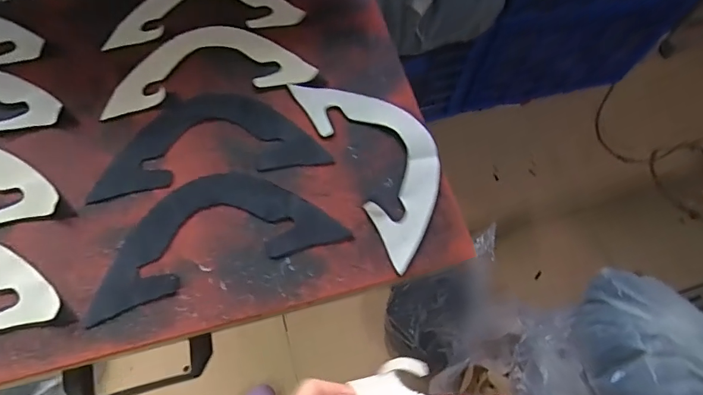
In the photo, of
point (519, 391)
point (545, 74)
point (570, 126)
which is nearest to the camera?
point (519, 391)

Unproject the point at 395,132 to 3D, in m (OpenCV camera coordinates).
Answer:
(0.053, -0.078, 0.516)

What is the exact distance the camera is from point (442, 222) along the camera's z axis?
1.548 ft

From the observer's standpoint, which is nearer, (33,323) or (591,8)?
(33,323)

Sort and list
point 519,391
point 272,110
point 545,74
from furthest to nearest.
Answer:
point 545,74, point 519,391, point 272,110

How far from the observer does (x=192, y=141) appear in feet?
1.652

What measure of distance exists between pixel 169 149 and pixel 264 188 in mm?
124

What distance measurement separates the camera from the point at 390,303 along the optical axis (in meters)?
1.140

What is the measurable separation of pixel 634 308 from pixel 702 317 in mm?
111

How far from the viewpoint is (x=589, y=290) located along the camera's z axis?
944 millimetres

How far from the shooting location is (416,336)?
1.040 metres

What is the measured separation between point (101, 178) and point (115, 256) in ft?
0.307

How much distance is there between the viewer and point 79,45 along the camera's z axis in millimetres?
551

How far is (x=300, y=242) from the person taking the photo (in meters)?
0.461

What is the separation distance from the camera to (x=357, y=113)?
0.530m

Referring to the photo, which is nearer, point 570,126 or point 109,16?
point 109,16

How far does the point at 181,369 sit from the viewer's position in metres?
1.106

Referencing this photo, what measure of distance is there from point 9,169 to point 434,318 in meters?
0.823

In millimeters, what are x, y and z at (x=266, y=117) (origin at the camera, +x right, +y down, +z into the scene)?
(-104, -97, 522)

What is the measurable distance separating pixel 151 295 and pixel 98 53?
328 millimetres

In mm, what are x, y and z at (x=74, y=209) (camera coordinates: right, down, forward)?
(-301, 13, 466)

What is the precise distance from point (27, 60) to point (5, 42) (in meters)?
0.050

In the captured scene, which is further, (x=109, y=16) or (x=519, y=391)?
(x=519, y=391)
